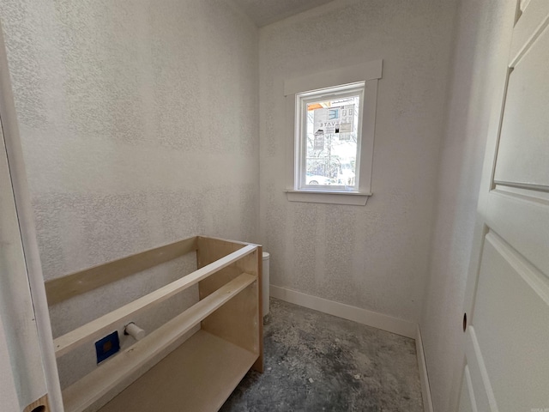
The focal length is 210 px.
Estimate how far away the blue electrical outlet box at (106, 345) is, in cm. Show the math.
Endpoints: (117, 330), (97, 364)
Real size ≈ 20.2 cm
Apparent size = sqrt((117 - 97)^2 + (364 - 330)^2) = 39 px
Depth = focal length * real size / apparent size = 210 * 20.2 / 39 = 108.8 cm
